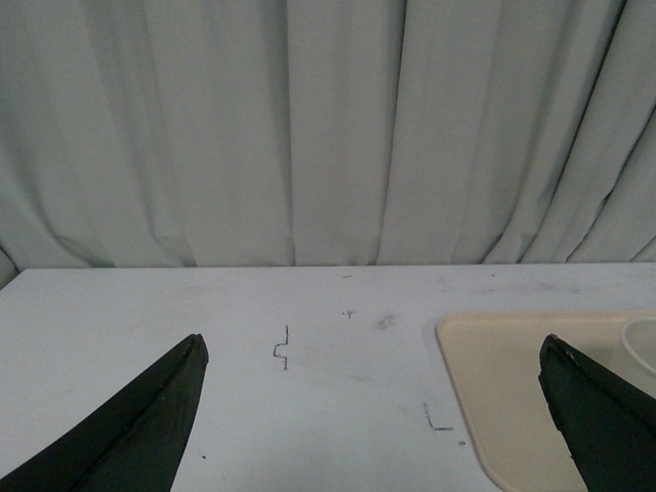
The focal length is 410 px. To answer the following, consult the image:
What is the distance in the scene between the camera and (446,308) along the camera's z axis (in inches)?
20.72

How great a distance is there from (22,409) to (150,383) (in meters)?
0.42

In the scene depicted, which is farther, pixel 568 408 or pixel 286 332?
pixel 286 332

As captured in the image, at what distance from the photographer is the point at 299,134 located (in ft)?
1.53

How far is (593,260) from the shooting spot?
61.6 cm

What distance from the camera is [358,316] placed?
0.51 meters

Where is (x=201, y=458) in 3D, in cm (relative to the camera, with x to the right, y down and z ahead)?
(-10.8, 17.6, 34.6)

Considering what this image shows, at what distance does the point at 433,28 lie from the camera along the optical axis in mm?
405

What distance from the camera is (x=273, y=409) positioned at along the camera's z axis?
391 millimetres

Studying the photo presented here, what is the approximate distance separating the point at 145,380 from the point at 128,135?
1.524 ft

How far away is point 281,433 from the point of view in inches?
14.54

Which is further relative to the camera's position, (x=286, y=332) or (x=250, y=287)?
(x=250, y=287)

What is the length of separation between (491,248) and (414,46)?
314 mm

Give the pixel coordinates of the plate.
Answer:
[502,368]

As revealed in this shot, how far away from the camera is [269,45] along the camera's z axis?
42.4 centimetres

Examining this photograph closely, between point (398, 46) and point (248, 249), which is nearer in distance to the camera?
point (398, 46)

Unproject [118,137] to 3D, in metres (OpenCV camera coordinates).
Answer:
(-0.240, -0.131, 0.465)

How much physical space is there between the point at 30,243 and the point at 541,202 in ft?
2.31
